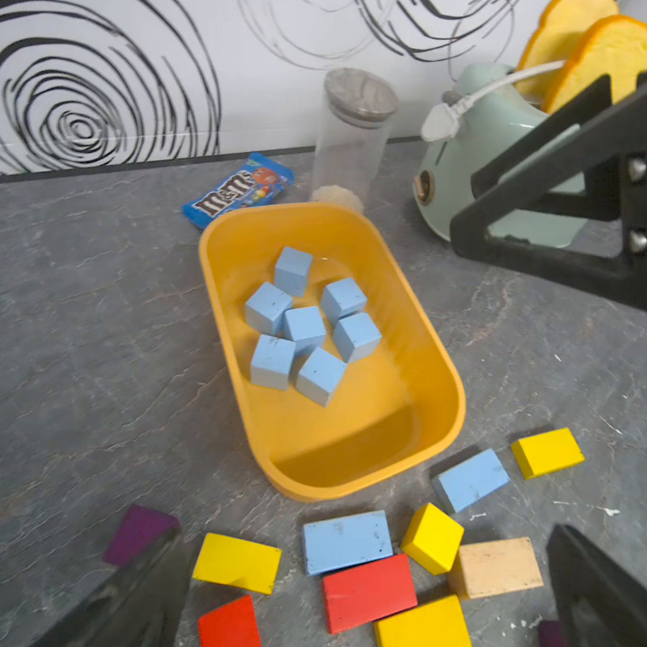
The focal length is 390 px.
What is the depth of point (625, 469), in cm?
37.9
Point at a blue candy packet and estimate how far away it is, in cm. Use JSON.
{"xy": [249, 189], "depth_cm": 44.4}
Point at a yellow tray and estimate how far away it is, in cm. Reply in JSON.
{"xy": [391, 419], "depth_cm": 34.0}
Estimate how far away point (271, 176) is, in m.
0.463
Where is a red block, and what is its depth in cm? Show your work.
Position in the image: (368, 592)
Opposite edges: (326, 606), (412, 580)
Apparent span = sqrt((412 - 326)^2 + (606 - 580)^2) = 90 px
True span ≈ 5.9 cm
Distance = focal length * true span / apparent span = 390 * 5.9 / 90 = 25.6 cm
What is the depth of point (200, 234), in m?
0.404
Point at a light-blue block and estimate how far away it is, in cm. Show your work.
Position in the image: (345, 541)
Opposite edges: (305, 550), (388, 533)
Apparent span = sqrt((388 - 305)^2 + (550 - 533)^2) = 85 px
True span ≈ 5.9 cm
Distance = focal length * true span / apparent span = 390 * 5.9 / 85 = 27.1 cm
